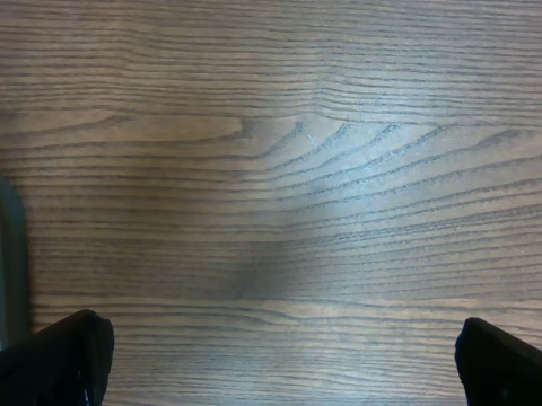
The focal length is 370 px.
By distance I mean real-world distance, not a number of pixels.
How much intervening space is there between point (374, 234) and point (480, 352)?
0.167 metres

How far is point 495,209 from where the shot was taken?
248 millimetres

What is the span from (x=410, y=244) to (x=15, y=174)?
0.270 meters

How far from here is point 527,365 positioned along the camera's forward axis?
0.224 feet

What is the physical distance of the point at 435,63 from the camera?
0.786 feet

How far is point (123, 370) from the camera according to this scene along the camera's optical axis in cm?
25.8

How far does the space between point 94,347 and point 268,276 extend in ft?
0.542

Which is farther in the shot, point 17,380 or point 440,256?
point 440,256

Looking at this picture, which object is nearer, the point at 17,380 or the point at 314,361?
the point at 17,380

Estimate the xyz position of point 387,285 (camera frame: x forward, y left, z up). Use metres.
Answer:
(0.253, -0.082, -0.058)

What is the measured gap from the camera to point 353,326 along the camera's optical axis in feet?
0.837

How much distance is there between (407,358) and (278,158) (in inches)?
6.64

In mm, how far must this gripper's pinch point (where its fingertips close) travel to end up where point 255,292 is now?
161

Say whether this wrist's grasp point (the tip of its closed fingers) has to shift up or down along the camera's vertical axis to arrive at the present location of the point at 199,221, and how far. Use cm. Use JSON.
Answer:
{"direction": "up", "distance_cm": 2.1}

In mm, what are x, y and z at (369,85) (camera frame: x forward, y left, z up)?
(241, -66, 78)

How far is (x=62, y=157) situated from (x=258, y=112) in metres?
0.133

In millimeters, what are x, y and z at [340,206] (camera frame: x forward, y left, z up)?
(248, -47, -3)

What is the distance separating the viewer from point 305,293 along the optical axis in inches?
9.97

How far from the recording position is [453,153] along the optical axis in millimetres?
244

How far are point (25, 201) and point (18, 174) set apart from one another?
0.060 feet

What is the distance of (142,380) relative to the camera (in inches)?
10.20

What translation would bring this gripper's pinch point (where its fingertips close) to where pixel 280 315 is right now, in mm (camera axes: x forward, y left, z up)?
(159, -5, -44)

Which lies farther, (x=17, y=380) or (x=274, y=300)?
(x=274, y=300)

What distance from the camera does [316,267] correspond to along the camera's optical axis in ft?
0.825

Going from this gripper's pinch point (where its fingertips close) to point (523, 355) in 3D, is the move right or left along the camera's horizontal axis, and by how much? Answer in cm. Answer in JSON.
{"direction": "right", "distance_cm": 4.8}
